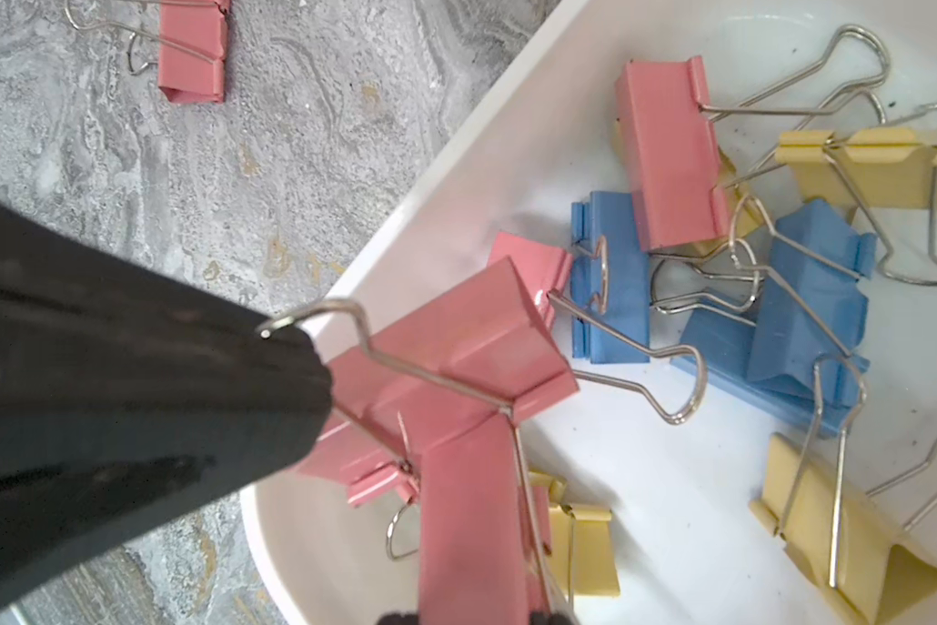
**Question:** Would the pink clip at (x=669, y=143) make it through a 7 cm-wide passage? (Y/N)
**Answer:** Y.

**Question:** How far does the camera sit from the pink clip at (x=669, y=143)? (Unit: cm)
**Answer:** 17.7 cm.

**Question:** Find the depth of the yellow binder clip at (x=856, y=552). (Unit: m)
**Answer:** 0.153 m.

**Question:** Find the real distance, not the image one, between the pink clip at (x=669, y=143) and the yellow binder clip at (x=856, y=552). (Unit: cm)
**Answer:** 11.2 cm.

